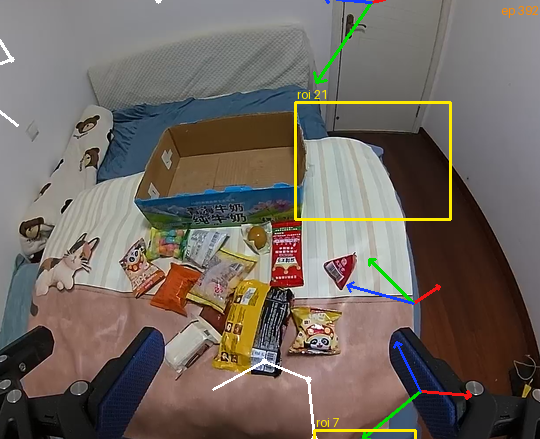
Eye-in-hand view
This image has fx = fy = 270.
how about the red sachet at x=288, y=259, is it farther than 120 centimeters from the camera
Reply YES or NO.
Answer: NO.
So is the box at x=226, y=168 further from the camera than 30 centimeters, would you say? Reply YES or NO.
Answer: YES.
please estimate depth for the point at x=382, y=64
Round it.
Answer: 163 centimeters.
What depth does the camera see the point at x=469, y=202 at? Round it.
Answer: 163 centimeters.
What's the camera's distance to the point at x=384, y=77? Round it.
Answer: 171 centimeters.
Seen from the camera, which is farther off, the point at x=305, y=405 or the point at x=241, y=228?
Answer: The point at x=241, y=228.
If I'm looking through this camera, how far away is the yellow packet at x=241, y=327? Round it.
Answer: 42 centimeters.
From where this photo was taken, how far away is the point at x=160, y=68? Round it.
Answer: 150 centimeters.
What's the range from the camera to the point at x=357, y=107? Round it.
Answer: 195 centimeters.
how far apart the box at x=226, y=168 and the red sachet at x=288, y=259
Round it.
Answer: 30 centimeters.
